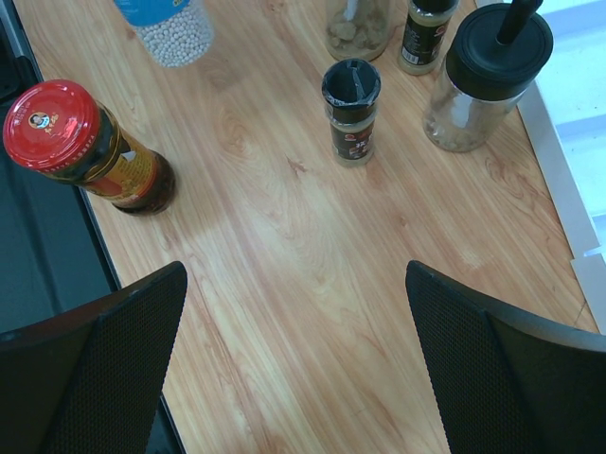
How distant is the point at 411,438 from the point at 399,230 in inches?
6.70

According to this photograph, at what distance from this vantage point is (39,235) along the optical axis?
0.369 metres

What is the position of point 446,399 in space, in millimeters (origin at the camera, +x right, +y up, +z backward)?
(46, -54, -113)

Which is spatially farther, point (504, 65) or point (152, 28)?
point (152, 28)

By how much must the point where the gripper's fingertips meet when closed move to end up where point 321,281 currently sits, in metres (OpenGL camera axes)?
(0.021, -0.030, -0.178)

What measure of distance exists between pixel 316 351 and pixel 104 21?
1.460 feet

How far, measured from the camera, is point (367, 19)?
0.322 m

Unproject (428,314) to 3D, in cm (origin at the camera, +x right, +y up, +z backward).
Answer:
(4.5, -3.1, -12.7)

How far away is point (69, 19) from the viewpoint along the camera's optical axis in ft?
1.441

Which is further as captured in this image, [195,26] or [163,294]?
[195,26]

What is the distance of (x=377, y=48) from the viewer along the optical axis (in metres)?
0.359

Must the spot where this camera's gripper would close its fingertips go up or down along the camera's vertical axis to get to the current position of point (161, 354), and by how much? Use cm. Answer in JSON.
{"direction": "down", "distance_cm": 2.4}

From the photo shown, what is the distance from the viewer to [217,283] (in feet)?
1.111

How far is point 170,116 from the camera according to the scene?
0.388m

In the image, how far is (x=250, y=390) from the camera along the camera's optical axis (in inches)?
12.31

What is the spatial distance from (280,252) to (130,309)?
237 millimetres

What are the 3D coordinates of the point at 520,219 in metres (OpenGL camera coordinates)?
(0.194, 0.005, -0.318)

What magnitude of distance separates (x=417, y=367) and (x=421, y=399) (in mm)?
25

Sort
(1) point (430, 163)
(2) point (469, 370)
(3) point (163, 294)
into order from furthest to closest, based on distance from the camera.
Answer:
(1) point (430, 163) → (3) point (163, 294) → (2) point (469, 370)

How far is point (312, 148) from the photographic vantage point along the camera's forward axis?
35.9 centimetres

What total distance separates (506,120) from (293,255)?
0.776ft

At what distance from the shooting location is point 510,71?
237 millimetres

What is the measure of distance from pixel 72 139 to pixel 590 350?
27.3 centimetres

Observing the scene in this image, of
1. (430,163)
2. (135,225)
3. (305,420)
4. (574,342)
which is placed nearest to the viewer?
(574,342)

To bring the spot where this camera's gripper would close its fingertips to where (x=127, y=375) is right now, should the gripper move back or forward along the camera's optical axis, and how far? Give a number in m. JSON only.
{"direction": "back", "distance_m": 0.048}

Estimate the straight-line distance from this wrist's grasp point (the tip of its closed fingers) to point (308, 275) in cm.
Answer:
18.3

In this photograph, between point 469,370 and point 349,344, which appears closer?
point 469,370
